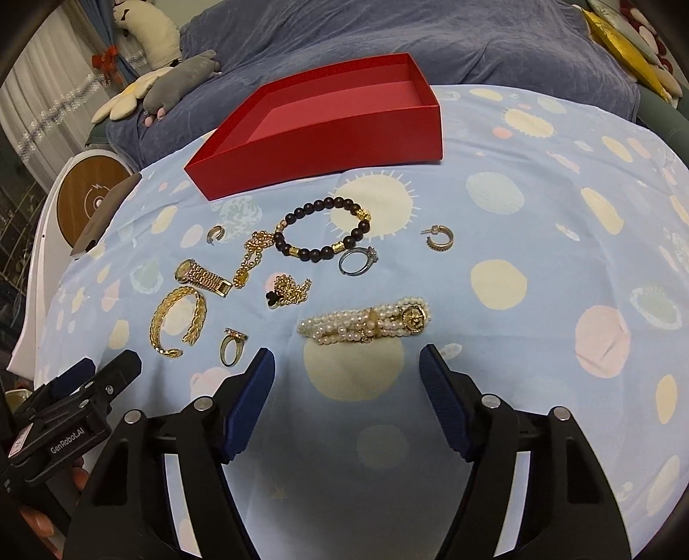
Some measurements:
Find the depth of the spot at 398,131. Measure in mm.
172 millimeters
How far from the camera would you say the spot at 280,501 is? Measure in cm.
9.7 centimeters
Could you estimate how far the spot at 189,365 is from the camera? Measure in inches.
6.0 inches
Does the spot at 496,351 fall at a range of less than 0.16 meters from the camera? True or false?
true
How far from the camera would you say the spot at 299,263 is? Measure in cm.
17.4 centimeters
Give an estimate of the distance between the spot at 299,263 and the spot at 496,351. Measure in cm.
13.0 centimeters
